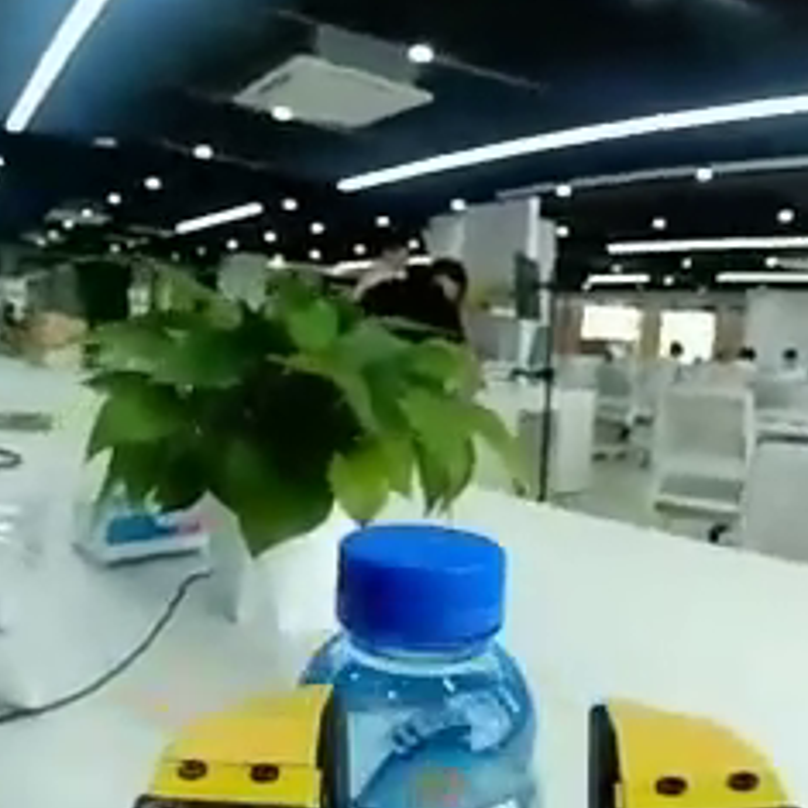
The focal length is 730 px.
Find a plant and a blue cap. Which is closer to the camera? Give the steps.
Plant: pixel (287, 404), depth ≈ 53.0 cm
Blue cap: pixel (417, 582), depth ≈ 15.3 cm
Comparison: 15.3 < 53.0
Closer: blue cap
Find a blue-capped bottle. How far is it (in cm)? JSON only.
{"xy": [438, 713], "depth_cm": 14.9}
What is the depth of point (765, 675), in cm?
55.4
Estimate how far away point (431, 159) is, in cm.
501.0
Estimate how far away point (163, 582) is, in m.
0.69
